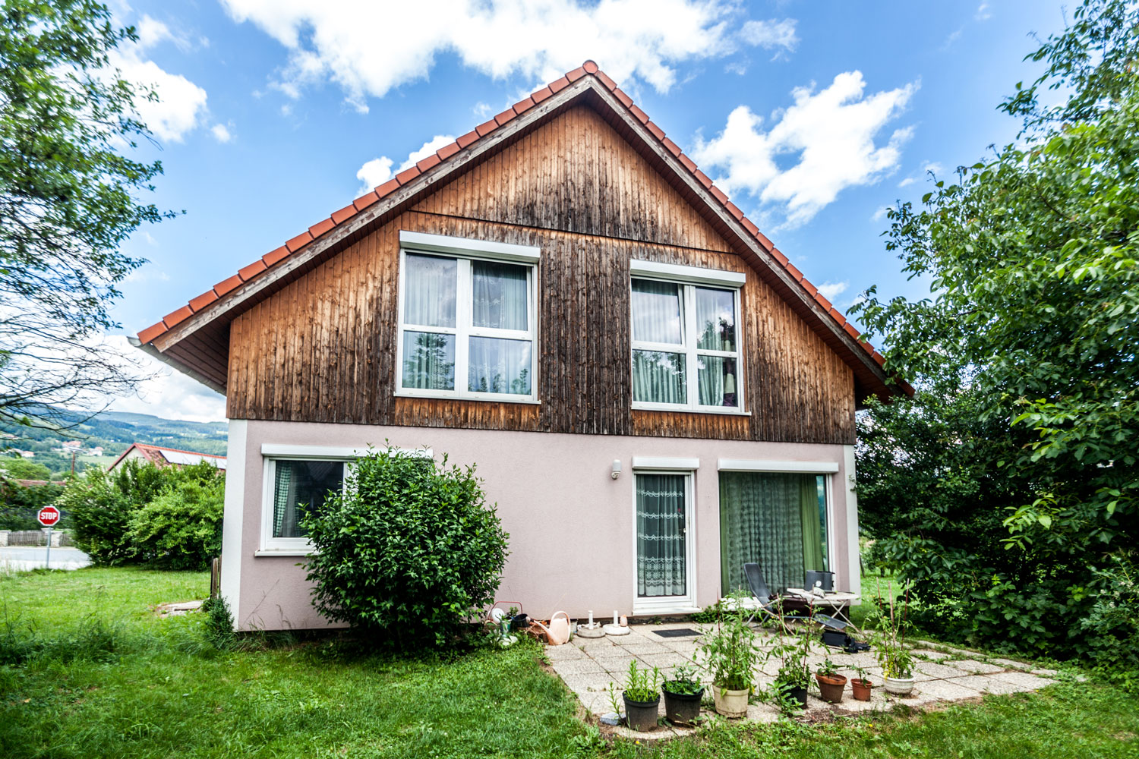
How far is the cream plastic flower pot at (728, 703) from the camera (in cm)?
491.0
